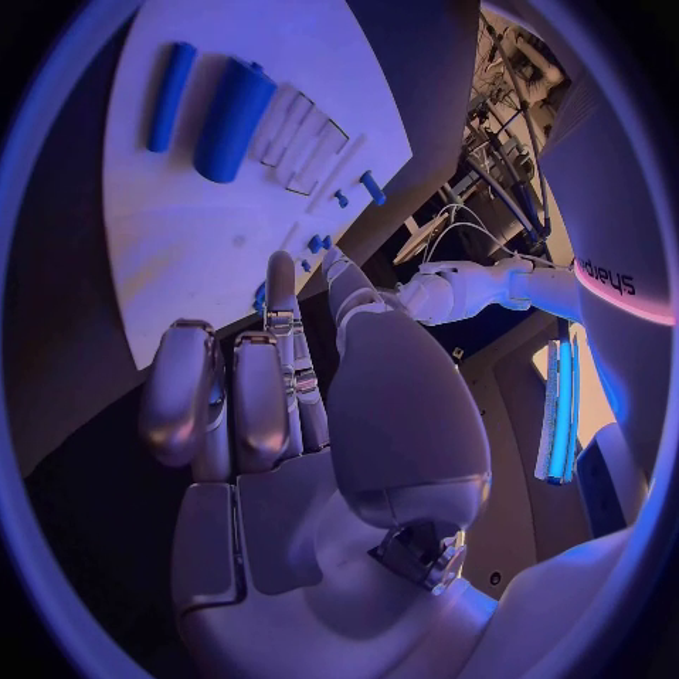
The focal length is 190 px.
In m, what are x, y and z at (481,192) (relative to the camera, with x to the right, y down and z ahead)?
(1.042, -0.858, 1.003)

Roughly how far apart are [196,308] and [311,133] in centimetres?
22.0

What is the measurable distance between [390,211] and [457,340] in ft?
8.845

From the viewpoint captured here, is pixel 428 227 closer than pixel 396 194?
No

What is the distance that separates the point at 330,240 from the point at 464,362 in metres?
3.056

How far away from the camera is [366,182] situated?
0.767 feet

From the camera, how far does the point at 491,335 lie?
226.7 centimetres

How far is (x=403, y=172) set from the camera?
312 millimetres

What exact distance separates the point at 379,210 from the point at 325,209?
0.217 metres

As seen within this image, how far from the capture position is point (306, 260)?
13.97 inches

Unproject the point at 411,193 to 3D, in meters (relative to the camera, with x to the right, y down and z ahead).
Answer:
(0.201, -0.321, 0.444)

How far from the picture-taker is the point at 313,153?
0.140 m

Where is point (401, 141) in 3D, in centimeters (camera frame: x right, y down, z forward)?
(9.7, -24.1, 22.0)

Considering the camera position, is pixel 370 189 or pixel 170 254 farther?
pixel 370 189

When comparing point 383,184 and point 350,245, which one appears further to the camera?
point 350,245

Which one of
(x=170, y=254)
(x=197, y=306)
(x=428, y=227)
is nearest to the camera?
(x=170, y=254)

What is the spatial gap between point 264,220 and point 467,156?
68.0cm

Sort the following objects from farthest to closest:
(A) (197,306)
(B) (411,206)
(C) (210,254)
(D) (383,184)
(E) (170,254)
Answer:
(B) (411,206) → (D) (383,184) → (A) (197,306) → (C) (210,254) → (E) (170,254)

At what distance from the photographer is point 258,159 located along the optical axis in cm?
12.3

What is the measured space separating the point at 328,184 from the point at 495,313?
9.643 feet

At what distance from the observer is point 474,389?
205.4 cm

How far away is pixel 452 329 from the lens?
2538mm

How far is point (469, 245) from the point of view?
1.808m
